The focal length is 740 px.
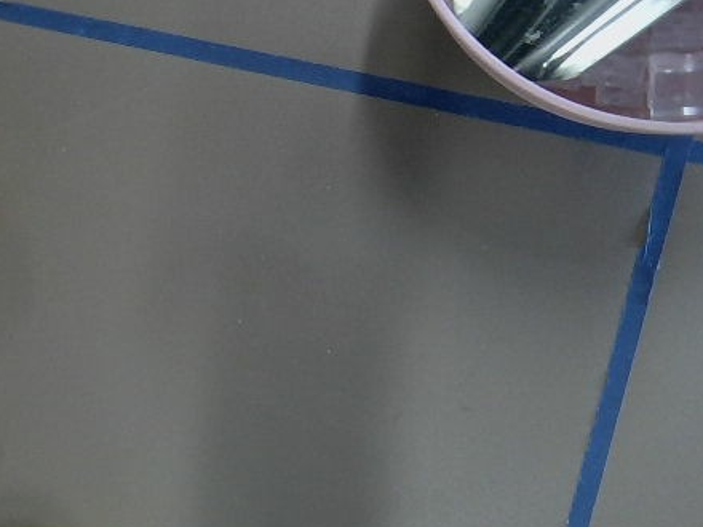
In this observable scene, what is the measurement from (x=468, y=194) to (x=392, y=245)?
0.043 meters

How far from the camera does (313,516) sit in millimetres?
356

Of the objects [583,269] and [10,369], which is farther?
[10,369]

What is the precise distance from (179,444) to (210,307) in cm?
7.1

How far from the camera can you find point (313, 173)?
1.176 feet

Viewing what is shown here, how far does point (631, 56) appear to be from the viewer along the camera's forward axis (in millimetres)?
295

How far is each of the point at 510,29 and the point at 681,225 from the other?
0.124 meters

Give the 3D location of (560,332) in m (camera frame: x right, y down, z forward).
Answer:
(0.097, 0.032, 0.345)

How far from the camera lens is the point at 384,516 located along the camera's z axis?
0.353 metres

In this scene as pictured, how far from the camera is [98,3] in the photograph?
37.0 cm

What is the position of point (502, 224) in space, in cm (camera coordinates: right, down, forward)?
(7.0, -1.8, 34.9)

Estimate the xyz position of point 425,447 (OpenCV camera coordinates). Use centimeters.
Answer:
(3.6, 8.8, 35.1)

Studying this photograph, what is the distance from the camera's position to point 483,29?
0.291 metres

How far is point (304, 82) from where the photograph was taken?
35.9 cm

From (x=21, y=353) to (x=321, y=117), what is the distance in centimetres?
19.4

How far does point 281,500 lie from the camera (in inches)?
14.10

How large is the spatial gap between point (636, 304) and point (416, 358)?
0.103 meters

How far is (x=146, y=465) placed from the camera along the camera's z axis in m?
0.365

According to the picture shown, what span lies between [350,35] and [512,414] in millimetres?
195

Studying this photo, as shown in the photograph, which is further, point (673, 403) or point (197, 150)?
point (197, 150)
